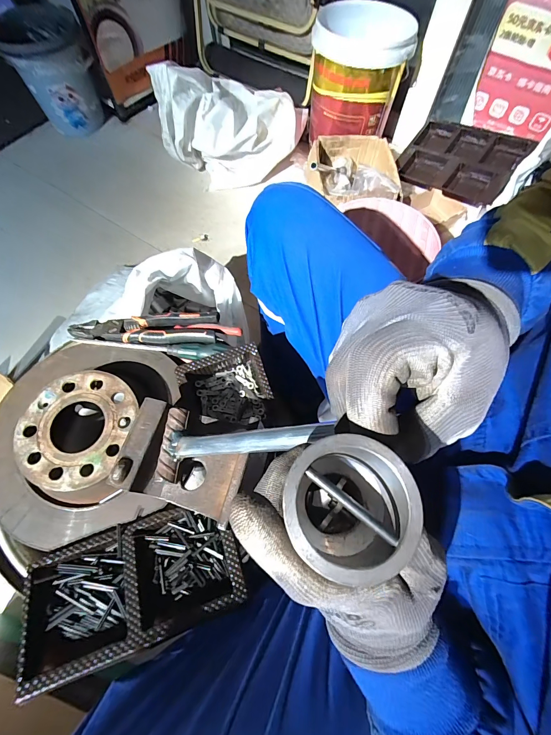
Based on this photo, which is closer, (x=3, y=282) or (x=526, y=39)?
(x=526, y=39)

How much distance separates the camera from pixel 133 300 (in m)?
0.640

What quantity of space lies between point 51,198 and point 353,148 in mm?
965

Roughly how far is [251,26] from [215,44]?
256mm

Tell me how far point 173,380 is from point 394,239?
0.543 m

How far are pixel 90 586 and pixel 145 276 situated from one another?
1.701 ft

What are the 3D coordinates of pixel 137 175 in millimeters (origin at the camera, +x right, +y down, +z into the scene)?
(-487, -677, 1133)

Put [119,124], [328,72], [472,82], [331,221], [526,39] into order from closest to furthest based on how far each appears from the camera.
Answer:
[331,221], [526,39], [328,72], [472,82], [119,124]

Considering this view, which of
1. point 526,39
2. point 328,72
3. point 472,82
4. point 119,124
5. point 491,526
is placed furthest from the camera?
point 119,124

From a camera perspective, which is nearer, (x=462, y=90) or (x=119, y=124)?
(x=462, y=90)

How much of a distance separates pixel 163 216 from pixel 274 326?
778mm

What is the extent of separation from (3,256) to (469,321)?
1.225 m

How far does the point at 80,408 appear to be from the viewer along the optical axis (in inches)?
17.33

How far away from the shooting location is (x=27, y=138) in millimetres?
1111

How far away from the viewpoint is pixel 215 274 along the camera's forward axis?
2.487 ft

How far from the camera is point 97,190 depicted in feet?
3.504

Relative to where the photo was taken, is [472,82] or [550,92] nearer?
[550,92]

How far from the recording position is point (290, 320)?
43.6cm

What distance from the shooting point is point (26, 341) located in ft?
2.778

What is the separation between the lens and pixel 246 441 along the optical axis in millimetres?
286

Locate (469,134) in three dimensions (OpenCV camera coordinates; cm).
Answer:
(54.6, -65.5, 90.0)

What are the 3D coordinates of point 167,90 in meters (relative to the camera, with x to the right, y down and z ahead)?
(-0.283, -0.729, 0.843)

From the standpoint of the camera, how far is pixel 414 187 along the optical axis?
1.017 metres
